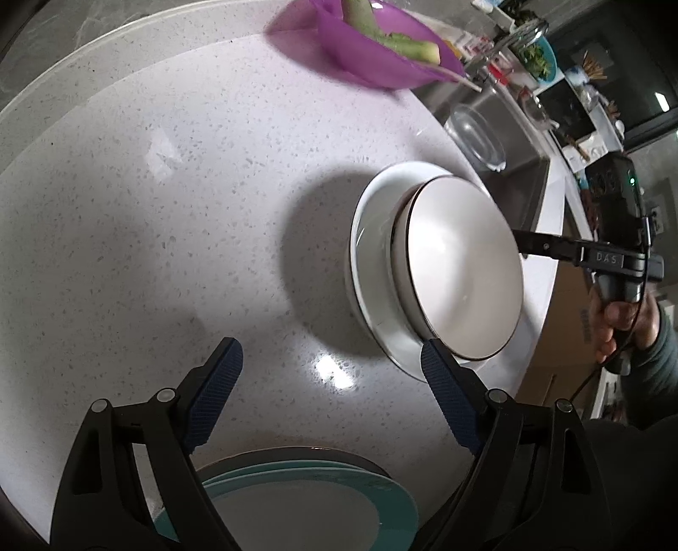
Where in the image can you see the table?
[169,211]

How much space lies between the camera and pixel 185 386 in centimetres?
7.1

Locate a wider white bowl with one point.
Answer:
[373, 237]

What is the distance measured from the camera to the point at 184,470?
3.9cm

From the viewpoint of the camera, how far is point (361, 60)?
241mm

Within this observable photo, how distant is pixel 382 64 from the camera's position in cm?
23.2

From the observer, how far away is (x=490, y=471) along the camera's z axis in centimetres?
4.1

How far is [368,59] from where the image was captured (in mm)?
232

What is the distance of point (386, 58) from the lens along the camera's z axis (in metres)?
0.22

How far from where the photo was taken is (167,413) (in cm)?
5.8
